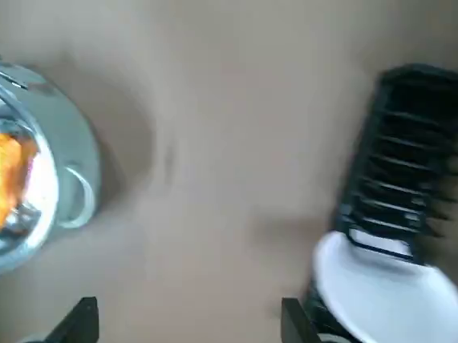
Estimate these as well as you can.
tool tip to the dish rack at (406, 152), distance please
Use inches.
14.8in.

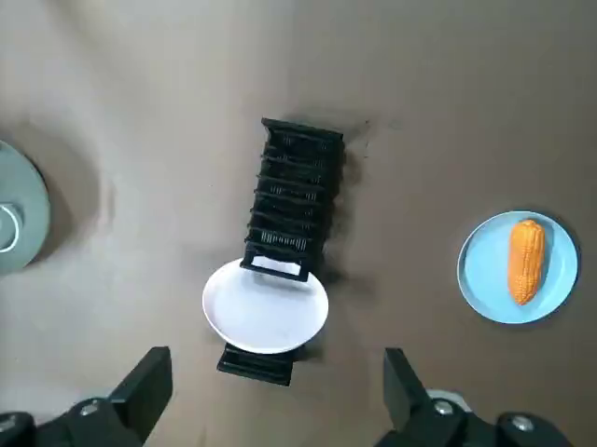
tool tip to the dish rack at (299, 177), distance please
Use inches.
17.0in.

